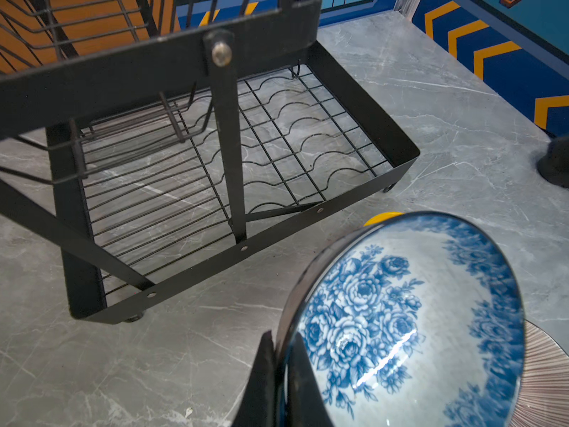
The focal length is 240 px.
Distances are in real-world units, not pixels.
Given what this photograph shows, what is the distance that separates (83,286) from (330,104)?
0.416 metres

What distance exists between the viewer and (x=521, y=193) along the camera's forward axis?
1.282ft

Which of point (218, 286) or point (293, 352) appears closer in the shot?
point (293, 352)

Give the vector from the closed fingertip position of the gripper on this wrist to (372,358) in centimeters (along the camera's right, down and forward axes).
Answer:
(5.3, 2.9, 4.6)

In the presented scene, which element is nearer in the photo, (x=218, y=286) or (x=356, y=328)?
(x=356, y=328)

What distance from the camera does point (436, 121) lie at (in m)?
0.446

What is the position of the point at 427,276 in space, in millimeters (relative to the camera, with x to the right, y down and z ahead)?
(77, 32, 131)

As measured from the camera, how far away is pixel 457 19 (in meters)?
0.568

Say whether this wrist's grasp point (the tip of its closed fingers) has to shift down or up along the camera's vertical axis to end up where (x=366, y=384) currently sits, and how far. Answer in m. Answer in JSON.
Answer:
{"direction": "down", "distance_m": 0.040}

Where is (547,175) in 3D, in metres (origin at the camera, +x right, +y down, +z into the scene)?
(0.436, -0.059, 0.401)

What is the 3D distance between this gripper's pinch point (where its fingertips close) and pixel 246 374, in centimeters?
19.9

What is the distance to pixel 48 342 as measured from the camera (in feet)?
0.829

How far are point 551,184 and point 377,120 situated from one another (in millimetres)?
321

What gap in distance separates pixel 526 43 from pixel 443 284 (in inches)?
25.43

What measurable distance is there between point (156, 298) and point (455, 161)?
1.572 feet

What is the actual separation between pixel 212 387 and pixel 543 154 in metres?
0.628

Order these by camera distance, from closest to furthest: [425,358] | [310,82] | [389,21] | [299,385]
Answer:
[299,385] → [425,358] → [310,82] → [389,21]

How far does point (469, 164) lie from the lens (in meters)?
0.409

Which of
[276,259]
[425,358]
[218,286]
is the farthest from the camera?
[276,259]

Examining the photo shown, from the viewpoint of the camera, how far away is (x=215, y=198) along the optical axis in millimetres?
338

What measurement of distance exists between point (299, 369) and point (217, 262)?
0.637 ft

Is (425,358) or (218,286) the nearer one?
(425,358)

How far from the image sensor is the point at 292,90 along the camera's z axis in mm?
428

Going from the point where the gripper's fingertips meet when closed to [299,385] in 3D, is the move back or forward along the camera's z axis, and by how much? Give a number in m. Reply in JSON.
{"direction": "back", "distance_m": 0.028}

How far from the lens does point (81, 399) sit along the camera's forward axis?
0.773ft

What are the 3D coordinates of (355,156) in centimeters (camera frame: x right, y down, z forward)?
(11.5, -8.8, 39.0)

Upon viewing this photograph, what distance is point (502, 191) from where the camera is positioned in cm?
39.0
